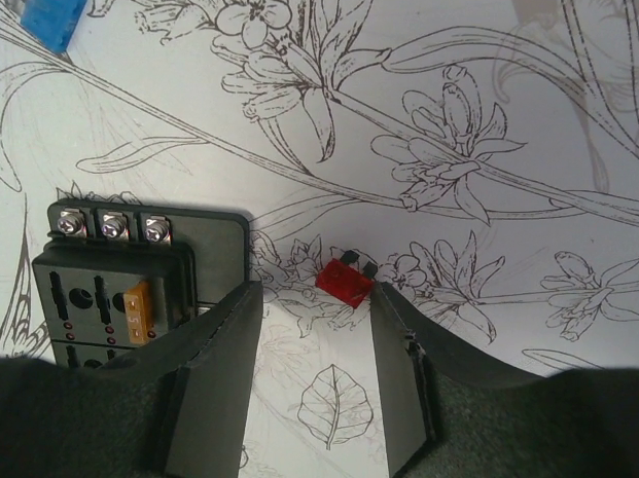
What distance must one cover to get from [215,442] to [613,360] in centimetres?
15.9

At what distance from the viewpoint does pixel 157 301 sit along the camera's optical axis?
13.4 centimetres

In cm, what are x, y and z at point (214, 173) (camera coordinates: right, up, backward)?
(-3.5, 2.2, -13.6)

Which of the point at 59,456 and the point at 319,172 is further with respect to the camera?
the point at 319,172

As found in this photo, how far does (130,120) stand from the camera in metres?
0.131

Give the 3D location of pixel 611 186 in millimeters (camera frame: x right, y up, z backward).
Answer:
(96, 17, -131)

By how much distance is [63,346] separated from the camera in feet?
0.473

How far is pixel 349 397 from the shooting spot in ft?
0.572

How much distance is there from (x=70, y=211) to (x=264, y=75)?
0.082 m

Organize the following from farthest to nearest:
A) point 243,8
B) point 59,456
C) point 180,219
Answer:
1. point 180,219
2. point 243,8
3. point 59,456

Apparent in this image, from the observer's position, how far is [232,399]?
0.321ft

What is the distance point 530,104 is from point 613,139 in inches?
1.17

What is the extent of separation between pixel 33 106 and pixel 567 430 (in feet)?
0.528

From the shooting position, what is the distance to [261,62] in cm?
12.2

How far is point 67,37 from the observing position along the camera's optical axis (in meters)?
0.120

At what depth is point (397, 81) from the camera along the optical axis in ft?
0.400

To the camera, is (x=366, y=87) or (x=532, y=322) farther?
(x=532, y=322)

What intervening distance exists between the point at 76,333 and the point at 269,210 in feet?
0.267

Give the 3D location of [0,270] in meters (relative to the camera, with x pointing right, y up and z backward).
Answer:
(-0.125, -0.013, -0.157)

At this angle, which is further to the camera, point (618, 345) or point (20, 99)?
point (618, 345)

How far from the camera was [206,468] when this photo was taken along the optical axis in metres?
0.079

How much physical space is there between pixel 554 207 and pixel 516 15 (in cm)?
6.1

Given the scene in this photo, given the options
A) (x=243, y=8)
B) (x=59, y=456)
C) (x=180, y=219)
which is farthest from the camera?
(x=180, y=219)
